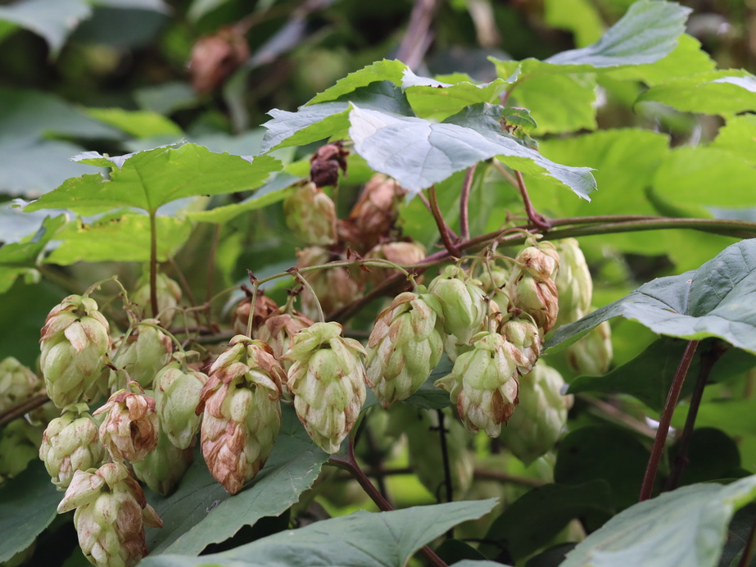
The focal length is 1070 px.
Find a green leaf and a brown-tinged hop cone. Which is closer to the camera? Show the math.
Green leaf: at (156, 179), depth ≈ 29.9 cm
Brown-tinged hop cone: at (240, 412), depth ≈ 25.4 cm
Depths: 25.4 < 29.9
Answer: brown-tinged hop cone
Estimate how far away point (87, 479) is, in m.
0.260
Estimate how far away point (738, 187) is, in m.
0.408
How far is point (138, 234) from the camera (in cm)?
34.4
